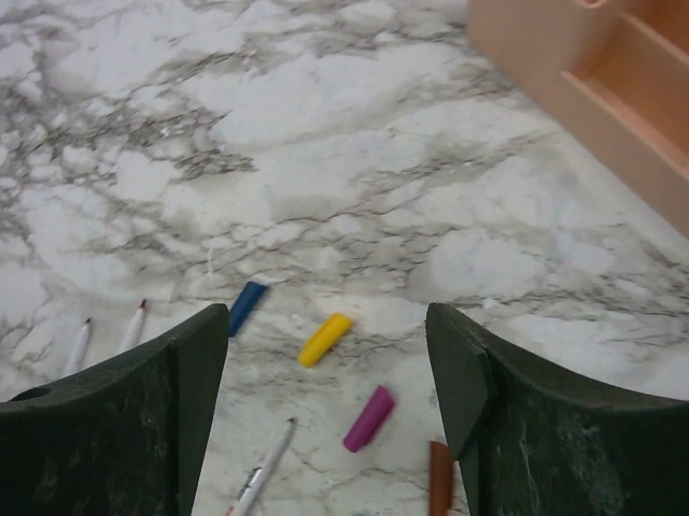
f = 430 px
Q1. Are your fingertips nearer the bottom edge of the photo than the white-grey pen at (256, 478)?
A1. no

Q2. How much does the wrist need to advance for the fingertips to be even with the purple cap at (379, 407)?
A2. 0.4 inches

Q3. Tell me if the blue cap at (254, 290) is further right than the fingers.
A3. no

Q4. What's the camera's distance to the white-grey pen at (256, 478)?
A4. 10.2 inches

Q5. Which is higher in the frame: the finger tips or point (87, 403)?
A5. the finger tips

